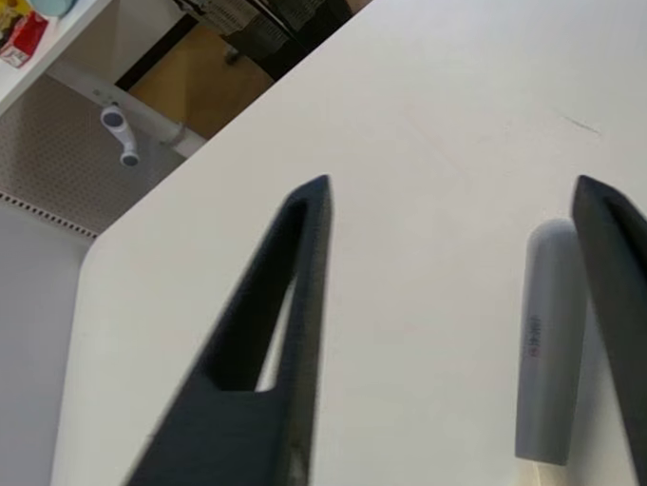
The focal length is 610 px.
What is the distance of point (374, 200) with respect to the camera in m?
0.358

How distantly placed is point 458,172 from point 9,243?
0.416m

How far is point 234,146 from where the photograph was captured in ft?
1.639

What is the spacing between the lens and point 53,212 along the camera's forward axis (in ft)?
5.252

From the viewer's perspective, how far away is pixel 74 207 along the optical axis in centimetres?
164.4

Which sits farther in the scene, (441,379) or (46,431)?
(46,431)

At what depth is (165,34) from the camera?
321.6 centimetres

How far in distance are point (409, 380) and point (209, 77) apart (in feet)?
8.813

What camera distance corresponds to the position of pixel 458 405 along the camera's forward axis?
0.264 m

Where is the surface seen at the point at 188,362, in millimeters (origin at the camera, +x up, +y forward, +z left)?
(-78, 418, 86)

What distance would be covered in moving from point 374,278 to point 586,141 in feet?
0.428

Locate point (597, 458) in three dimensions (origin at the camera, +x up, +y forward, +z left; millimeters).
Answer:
(-79, 214, -100)

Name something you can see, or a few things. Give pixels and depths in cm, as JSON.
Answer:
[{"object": "handle", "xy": [551, 340], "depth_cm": 20.9}]

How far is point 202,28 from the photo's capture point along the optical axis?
10.160 feet

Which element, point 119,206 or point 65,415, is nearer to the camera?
point 65,415

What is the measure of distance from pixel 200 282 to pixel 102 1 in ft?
2.603

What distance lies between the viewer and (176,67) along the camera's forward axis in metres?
3.122
